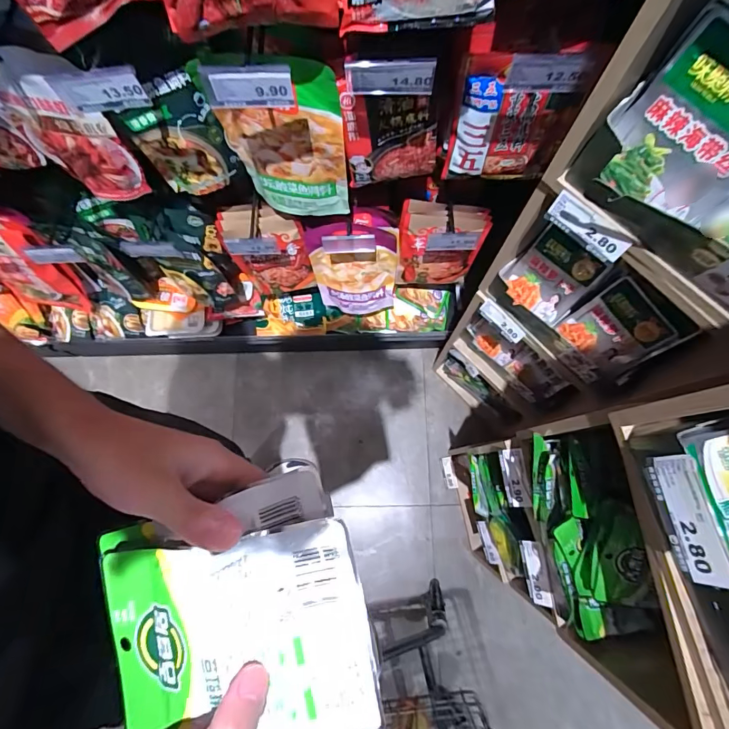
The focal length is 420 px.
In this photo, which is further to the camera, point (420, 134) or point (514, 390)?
point (514, 390)

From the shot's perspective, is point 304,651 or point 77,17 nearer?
point 304,651

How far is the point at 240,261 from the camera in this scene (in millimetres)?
952

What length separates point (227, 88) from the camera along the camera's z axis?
47.4 cm

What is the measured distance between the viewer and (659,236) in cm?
38.2

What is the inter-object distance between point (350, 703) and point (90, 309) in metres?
1.204

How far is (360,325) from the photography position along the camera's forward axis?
1.202m

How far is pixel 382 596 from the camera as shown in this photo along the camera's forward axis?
45.62 inches

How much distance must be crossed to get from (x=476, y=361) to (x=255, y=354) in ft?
2.303

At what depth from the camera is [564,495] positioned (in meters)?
0.550

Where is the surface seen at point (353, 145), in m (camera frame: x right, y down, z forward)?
(-0.016, -0.330, 0.629)

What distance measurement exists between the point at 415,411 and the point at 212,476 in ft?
3.445

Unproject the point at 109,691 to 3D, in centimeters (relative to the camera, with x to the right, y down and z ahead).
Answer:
(-25.6, 32.8, 41.8)

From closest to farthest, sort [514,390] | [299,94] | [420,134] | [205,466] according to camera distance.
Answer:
[205,466] → [299,94] → [420,134] → [514,390]

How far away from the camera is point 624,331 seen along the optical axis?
62.0 cm

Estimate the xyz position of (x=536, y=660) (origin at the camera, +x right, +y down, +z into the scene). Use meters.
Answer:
(0.448, 0.772, 1.088)

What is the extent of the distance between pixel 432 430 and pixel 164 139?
972 mm

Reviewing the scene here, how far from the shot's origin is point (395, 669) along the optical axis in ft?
3.643

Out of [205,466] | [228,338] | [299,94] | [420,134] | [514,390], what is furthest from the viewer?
[228,338]

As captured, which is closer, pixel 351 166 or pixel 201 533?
pixel 201 533

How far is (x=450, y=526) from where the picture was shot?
3.920 ft

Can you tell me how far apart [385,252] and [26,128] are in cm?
64.1

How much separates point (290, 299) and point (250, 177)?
16.44 inches
